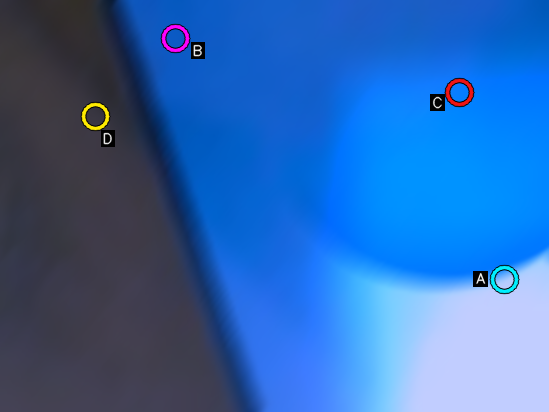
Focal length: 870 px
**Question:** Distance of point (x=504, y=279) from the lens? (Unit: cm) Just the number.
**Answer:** 10.1

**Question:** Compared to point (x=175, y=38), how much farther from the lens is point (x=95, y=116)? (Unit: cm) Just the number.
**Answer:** 2.1

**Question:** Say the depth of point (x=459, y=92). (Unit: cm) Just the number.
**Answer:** 10.0

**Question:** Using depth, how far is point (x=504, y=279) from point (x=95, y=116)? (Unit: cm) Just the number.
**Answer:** 6.7

